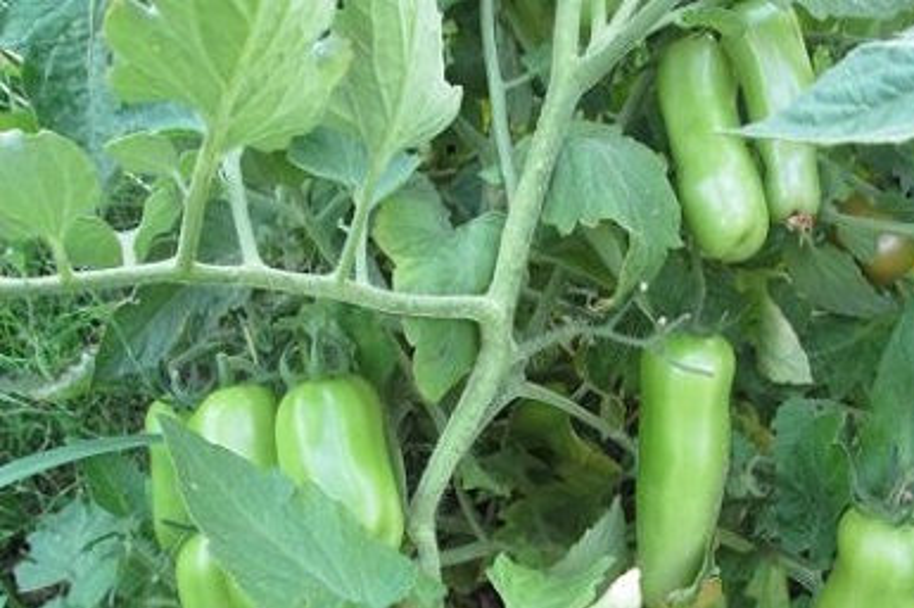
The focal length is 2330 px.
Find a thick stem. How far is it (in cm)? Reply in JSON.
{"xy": [490, 345], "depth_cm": 96.2}
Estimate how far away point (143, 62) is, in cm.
79.2
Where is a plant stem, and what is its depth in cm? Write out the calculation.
Location: (195, 203)
Edge pixels: (183, 274), (210, 131)
Span in pixels = √((210 - 183)² + (274 - 131)²) = 146 px
Physical span ≈ 5.2 cm
Distance from the camera = focal length · physical span / span in pixels = 2330 · 5.2 / 146 = 83.0 cm
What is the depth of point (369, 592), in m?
0.880
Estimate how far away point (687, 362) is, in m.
1.019
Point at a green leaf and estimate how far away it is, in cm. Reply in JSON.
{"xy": [286, 540], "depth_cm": 87.3}
